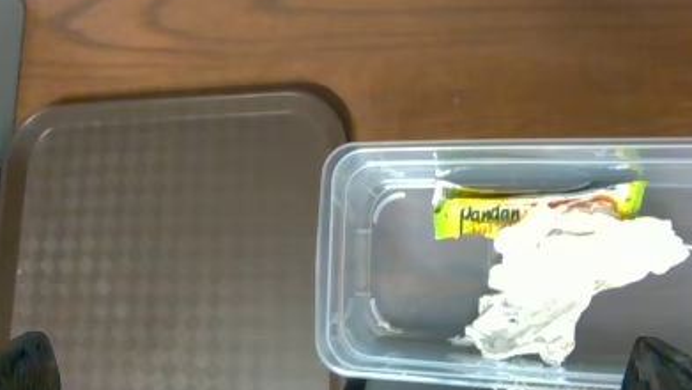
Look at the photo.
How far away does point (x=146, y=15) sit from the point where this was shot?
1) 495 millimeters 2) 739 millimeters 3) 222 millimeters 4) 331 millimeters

1) 495 millimeters

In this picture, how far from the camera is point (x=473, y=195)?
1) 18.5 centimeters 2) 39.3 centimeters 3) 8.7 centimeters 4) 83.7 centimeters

2) 39.3 centimeters

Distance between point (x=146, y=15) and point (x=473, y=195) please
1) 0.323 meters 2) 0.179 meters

1) 0.323 meters

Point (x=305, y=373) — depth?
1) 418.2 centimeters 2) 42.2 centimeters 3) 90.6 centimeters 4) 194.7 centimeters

2) 42.2 centimeters

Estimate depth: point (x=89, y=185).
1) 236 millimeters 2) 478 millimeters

2) 478 millimeters

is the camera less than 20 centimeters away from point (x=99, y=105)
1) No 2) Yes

1) No

